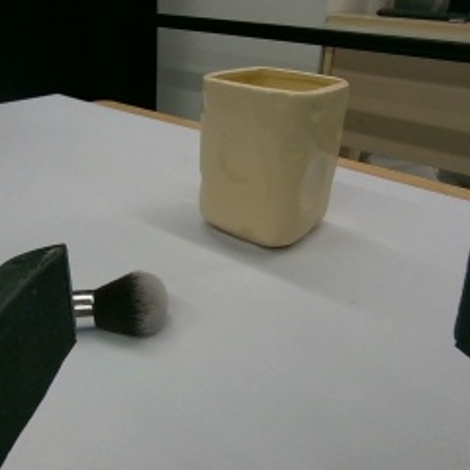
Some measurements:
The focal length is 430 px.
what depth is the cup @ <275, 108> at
25.2 centimetres

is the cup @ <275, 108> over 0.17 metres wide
no

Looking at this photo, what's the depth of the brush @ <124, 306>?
21.4 centimetres

